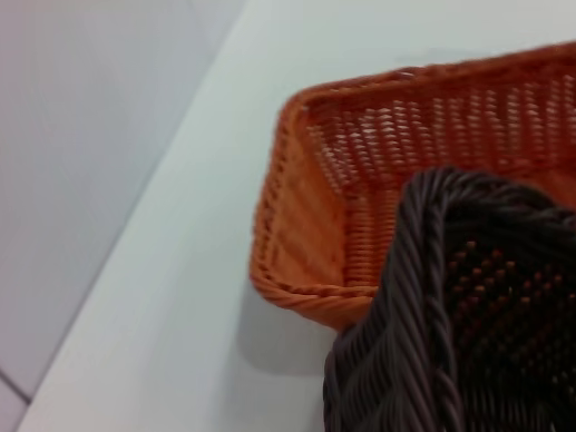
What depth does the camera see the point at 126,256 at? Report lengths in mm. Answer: 586 millimetres
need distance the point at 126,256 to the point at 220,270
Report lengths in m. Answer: 0.091 metres
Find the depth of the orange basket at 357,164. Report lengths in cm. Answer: 56.0 centimetres
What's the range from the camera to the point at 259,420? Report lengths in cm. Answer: 45.3 centimetres
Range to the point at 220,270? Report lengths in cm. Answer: 55.4 centimetres
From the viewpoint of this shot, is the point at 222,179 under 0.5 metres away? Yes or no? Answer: No
